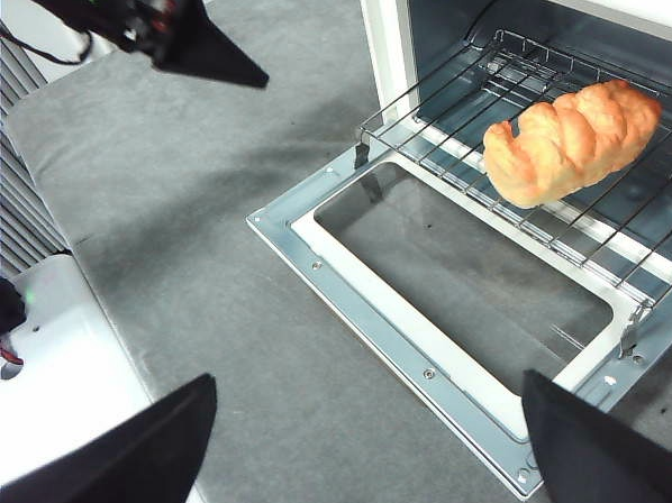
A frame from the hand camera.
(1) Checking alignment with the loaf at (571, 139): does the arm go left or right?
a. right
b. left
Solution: a.
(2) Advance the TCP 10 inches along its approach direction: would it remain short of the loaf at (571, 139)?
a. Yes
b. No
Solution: b.
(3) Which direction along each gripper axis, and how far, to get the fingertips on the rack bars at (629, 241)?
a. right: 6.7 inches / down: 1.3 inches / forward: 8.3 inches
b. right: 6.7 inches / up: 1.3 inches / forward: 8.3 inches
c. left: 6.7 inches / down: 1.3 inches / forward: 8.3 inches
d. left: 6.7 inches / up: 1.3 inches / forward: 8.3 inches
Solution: a.
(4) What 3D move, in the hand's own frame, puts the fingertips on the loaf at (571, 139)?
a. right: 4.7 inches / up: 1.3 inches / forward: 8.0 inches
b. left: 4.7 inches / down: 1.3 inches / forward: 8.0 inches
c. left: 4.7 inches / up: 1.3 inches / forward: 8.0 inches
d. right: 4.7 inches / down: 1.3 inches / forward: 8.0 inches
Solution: a.
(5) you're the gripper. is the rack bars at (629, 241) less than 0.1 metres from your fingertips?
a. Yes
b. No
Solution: b.
